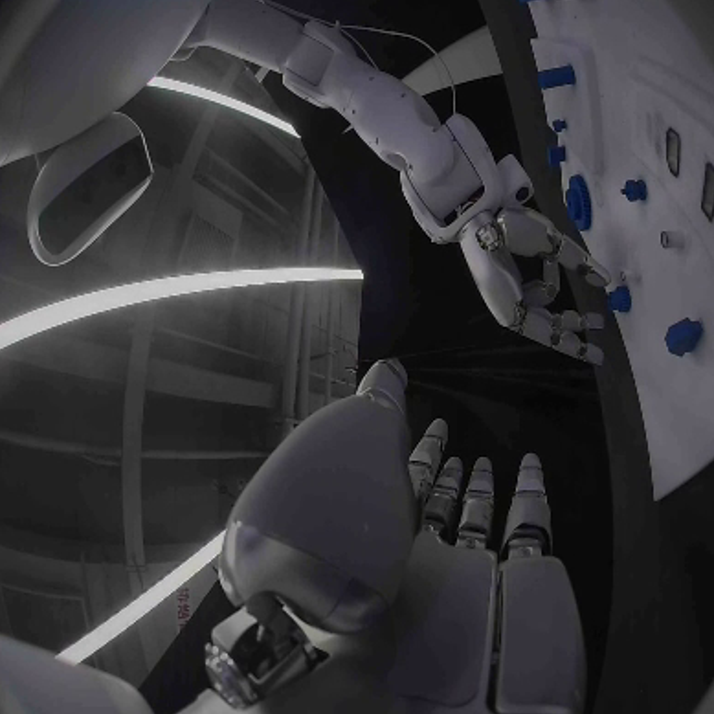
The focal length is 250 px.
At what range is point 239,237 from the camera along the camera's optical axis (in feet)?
8.258

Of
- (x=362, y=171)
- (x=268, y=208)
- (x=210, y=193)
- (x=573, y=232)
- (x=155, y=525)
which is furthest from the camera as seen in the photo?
(x=268, y=208)

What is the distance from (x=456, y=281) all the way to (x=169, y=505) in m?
2.823

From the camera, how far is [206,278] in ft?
4.628

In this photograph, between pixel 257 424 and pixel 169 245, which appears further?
pixel 257 424

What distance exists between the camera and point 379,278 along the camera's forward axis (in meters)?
1.597

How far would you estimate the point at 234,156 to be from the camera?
2.405 meters

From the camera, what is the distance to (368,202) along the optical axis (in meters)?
1.418

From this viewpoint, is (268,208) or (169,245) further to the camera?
(268,208)

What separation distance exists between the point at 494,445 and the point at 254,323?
2.507 metres

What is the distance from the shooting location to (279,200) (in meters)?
2.928

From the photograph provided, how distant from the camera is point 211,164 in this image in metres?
2.218

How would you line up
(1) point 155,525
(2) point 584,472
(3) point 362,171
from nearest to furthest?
(2) point 584,472
(3) point 362,171
(1) point 155,525

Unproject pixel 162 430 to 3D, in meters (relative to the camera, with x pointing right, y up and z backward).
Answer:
(-1.785, -0.509, -1.849)

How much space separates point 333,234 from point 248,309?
4.476 feet

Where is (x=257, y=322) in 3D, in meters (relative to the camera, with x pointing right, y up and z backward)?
(-1.106, 0.321, -2.665)

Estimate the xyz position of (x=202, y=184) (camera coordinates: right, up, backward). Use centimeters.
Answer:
(-165.4, 150.0, -218.5)

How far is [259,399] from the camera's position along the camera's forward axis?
7.840 feet

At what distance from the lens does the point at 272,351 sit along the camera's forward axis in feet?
9.078

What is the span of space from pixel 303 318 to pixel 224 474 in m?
1.634

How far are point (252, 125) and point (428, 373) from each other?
3054mm

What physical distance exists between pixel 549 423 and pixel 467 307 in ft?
2.125

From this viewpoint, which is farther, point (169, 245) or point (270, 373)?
point (270, 373)
